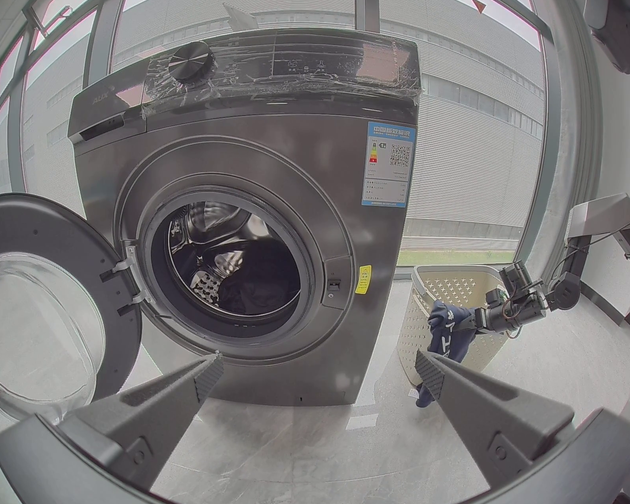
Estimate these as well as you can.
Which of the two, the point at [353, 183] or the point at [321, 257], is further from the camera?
The point at [321, 257], by depth.
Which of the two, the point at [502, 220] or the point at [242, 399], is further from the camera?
The point at [502, 220], by depth.
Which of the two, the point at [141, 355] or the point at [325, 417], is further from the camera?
The point at [141, 355], by depth.
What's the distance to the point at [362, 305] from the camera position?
Its depth is about 350 millimeters.
